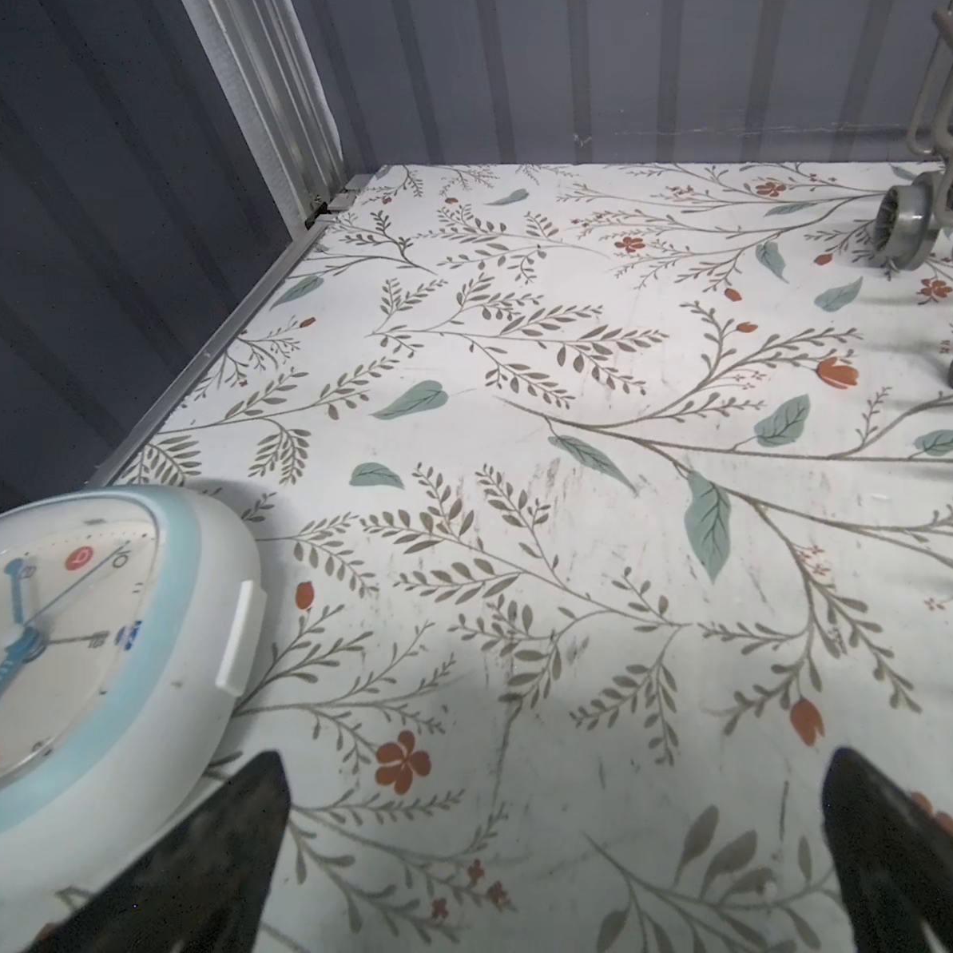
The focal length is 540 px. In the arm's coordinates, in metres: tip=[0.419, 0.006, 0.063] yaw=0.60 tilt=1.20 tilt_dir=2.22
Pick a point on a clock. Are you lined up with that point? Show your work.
Clock: at (18, 718)
Spot straight below the gripper: (572, 840)
Offset right in the image: about -0.134 m
Offset up in the image: about 0.022 m
Image right, in the arm's axes = (cos(yaw), sin(yaw)) = (cos(0.60), sin(0.60)) = (0.825, 0.565)
Image up, in the arm's axes = (-sin(yaw), cos(yaw)) = (-0.565, 0.825)
Move = offset right * image right + offset up * image up = -0.134 * (0.825, 0.565) + 0.022 * (-0.565, 0.825) = (-0.123, -0.058) m
Goal = tip + move = (0.419, 0.006) + (-0.123, -0.058) = (0.296, -0.052) m
Length of the move = sqrt((-0.123)^2 + (-0.058)^2) = 0.136 m
Lined up (within 0.02 m)? 0.136 >= 0.02, so no
